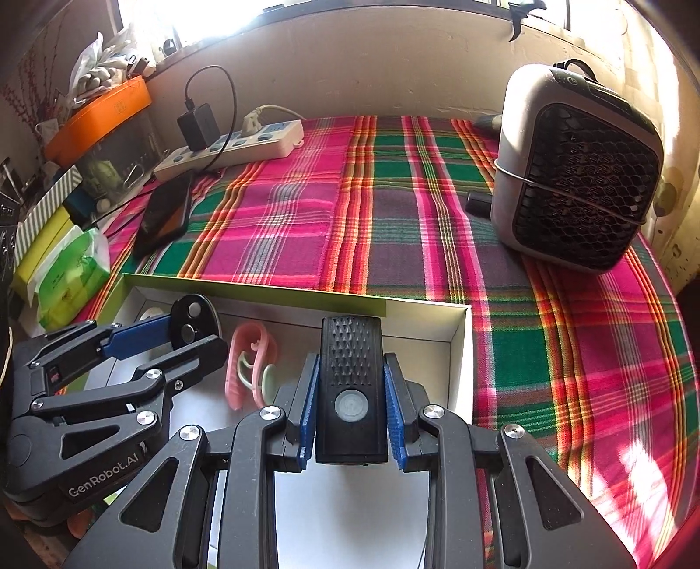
Question: If you stretched a string from the phone at x=169, y=212 straight to point x=281, y=403, how long would it be? I need it in millimeters. No need to be exact. Spell it out.
Answer: Two hundred seventy-six millimetres

Question: If I drew a straight line from the black oval remote at x=193, y=322 to the plaid cloth at x=306, y=210, how long would it be? I need it in millimeters. No need to be exact. Spell it out.
Answer: One hundred thirty millimetres

Question: Find the distance between point x=204, y=437 and the camera. I need it in millimeters. No need to be exact. Spell it out.
Answer: Sixty-six millimetres

Question: When you look at this picture and think about how far things are from the camera, which would you say is nearer, the power strip at x=236, y=147 or the plaid cloth at x=306, y=210?
Answer: The plaid cloth

